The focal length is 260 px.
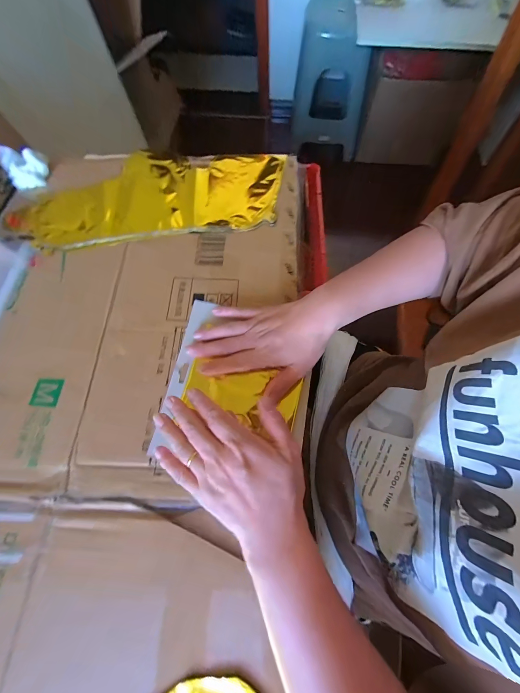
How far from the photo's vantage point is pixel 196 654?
0.773ft

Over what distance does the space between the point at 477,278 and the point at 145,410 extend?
14.59 inches

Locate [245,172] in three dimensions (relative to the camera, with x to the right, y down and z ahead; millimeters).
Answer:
(-22, -297, 446)

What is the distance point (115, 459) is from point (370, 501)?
27.9 centimetres

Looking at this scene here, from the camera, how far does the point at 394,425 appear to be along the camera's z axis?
1.038 feet

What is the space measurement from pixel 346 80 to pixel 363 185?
1.791ft

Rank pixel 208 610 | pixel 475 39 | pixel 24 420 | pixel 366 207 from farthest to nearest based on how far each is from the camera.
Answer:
pixel 366 207 > pixel 475 39 > pixel 24 420 > pixel 208 610

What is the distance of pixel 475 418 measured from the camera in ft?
0.619

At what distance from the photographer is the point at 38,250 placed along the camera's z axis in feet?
1.302

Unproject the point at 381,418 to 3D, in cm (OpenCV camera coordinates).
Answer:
(15.9, 9.2, 33.6)

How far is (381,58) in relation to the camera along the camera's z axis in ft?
3.645

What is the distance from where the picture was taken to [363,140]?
58.17 inches

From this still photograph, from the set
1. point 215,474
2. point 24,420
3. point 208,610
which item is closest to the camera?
point 215,474

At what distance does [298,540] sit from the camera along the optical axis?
20.0 centimetres

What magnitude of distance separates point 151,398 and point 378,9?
73.50 inches

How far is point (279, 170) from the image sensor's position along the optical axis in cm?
43.5

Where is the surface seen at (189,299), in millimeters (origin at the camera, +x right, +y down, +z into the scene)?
(-93, -65, 354)

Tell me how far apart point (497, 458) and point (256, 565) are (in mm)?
189

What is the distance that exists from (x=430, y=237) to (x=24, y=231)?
0.568m

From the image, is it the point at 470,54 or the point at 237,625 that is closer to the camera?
the point at 237,625

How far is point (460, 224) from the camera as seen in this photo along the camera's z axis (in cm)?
26.5

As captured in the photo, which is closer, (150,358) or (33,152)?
(150,358)

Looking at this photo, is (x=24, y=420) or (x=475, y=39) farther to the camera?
(x=475, y=39)
